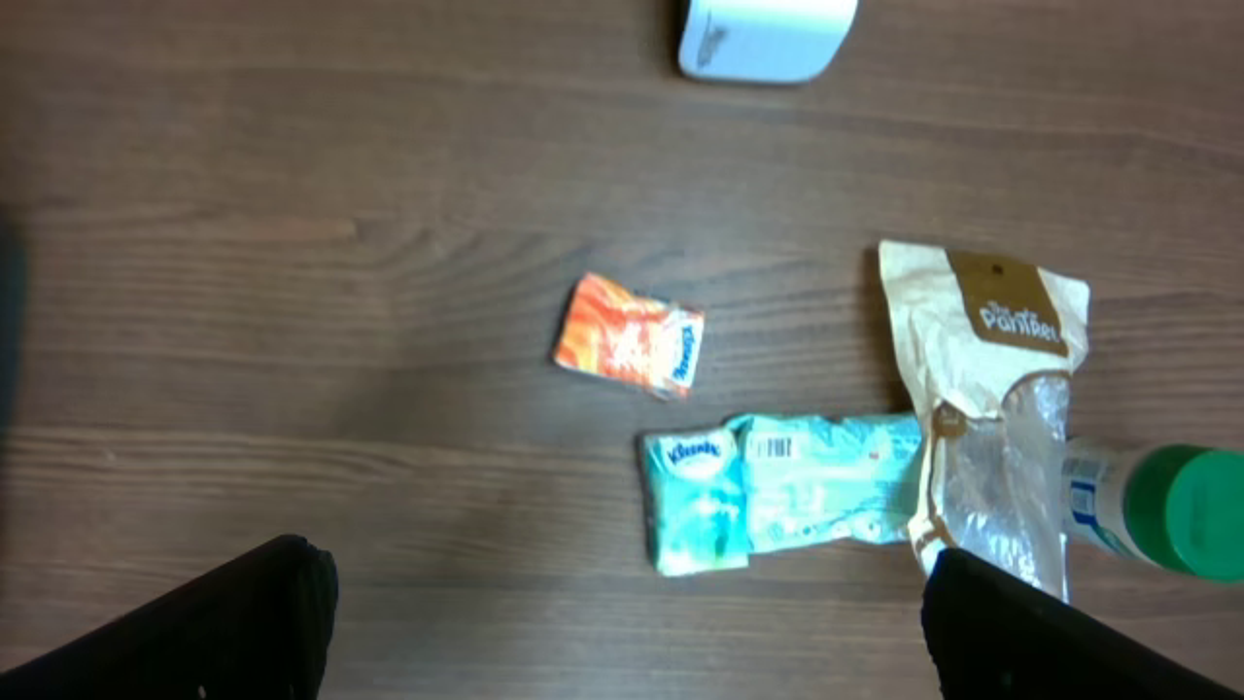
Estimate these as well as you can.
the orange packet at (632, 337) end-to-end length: 74 millimetres
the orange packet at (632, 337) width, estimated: 47 millimetres
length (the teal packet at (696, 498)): 73 millimetres
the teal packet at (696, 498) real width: 52 millimetres
